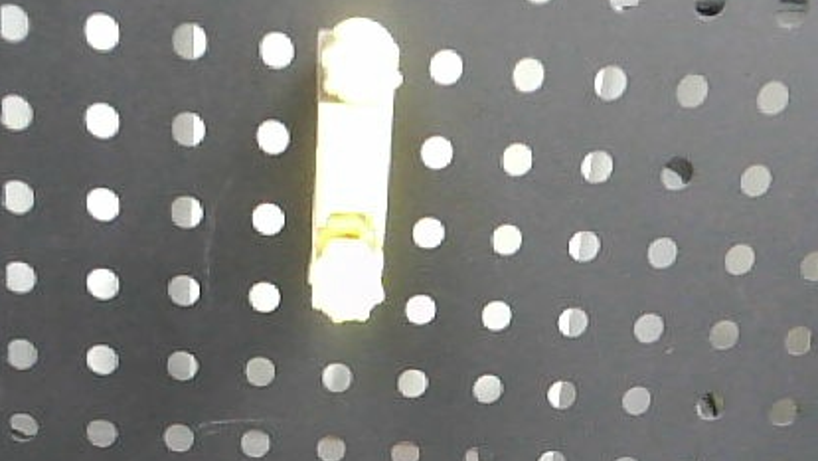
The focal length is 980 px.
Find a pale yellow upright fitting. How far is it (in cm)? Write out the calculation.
Location: (352, 165)
Edges: (349, 322), (361, 19)
Span in pixels = sqrt((361 - 349)**2 + (322 - 19)**2) = 303 px
Physical span ~ 5.5 cm
Depth = focal length * physical span / span in pixels = 980 * 5.5 / 303 = 17.8 cm
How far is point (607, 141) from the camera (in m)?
0.193
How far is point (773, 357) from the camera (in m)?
0.207
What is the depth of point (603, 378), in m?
0.207
